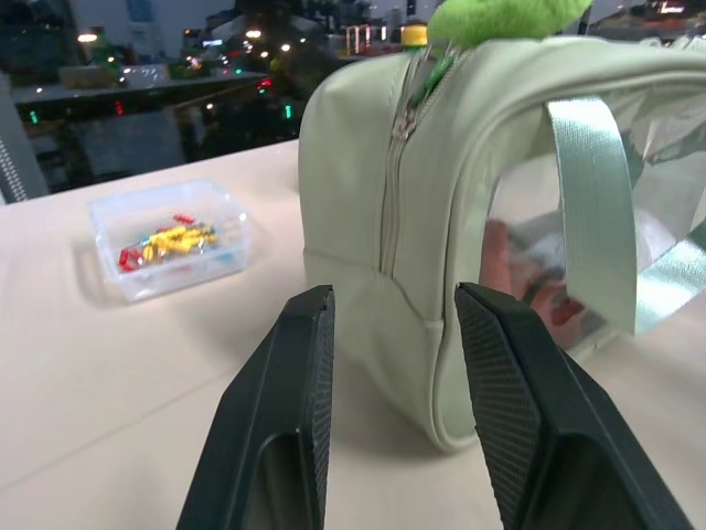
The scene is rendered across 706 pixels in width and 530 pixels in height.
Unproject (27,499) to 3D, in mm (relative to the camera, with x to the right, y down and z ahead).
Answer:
(-142, 103, 188)

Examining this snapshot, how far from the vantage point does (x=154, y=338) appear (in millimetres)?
290

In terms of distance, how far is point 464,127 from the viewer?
0.468ft

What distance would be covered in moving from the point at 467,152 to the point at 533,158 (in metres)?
0.03

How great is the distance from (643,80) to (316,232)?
14.7 centimetres

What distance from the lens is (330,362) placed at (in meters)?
0.08

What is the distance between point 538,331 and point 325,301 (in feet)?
0.13

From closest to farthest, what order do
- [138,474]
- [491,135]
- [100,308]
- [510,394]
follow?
[510,394] → [491,135] → [138,474] → [100,308]

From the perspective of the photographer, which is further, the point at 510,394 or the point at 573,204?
the point at 573,204

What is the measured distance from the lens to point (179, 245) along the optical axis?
1.234 ft

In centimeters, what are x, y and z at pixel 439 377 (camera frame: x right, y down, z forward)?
(3.5, 4.5, 17.3)

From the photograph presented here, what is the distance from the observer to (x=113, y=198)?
41.3 centimetres

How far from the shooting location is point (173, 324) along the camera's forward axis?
0.30 meters

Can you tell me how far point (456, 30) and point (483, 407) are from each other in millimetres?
152

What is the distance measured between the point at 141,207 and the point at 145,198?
12mm

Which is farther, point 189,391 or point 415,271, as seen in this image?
point 189,391

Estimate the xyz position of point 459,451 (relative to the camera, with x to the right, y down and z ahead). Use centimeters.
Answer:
(4.8, 8.4, 19.4)

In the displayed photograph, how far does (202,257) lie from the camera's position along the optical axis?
33.8 cm

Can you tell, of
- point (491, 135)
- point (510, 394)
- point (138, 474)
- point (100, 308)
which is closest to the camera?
point (510, 394)

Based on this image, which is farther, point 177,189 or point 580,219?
point 177,189

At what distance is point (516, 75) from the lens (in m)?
0.15

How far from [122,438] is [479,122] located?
21.9 cm

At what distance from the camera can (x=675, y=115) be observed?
18.6 cm
